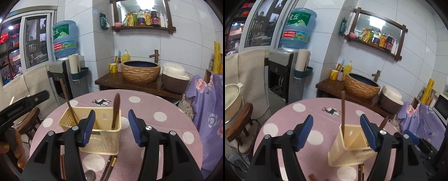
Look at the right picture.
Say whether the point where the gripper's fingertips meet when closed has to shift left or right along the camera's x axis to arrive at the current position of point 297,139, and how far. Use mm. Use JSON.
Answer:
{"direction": "left", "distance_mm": 37}

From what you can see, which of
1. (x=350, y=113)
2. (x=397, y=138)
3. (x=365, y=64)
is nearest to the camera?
(x=397, y=138)

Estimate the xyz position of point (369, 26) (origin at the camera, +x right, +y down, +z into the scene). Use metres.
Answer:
(0.417, -0.858, 0.790)

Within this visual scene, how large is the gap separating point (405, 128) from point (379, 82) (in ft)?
2.186

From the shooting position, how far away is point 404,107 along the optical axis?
62.5 centimetres

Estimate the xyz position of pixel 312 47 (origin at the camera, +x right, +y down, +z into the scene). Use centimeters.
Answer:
(-23.2, -44.2, 70.8)

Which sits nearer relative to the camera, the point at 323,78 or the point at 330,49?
the point at 330,49

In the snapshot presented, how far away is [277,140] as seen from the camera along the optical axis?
62mm

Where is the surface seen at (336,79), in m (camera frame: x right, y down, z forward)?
(-0.007, -0.166, 1.020)

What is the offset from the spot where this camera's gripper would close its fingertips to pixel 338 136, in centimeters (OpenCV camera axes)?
(0.4, 6.9, 5.7)

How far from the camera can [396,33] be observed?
697mm

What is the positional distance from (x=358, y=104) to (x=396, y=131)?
1.167 feet

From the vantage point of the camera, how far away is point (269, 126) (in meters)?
0.246

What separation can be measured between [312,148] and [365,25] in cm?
128.5

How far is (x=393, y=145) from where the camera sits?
0.204 feet

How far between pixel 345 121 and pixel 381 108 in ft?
1.402

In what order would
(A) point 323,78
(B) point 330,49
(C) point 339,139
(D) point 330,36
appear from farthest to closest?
1. (A) point 323,78
2. (B) point 330,49
3. (D) point 330,36
4. (C) point 339,139

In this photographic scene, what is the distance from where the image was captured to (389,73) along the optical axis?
93.2 cm

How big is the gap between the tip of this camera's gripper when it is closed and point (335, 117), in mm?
315

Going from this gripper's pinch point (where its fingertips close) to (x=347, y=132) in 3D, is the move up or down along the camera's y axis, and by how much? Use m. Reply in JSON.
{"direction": "down", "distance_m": 0.069}

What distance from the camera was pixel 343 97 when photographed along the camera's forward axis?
17.5 centimetres

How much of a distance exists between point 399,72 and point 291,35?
1.257 metres

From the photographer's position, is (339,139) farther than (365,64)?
No

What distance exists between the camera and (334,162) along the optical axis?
18.8cm

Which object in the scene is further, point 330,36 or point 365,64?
point 365,64

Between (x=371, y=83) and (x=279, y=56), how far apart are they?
0.951m

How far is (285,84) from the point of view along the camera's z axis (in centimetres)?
60.0
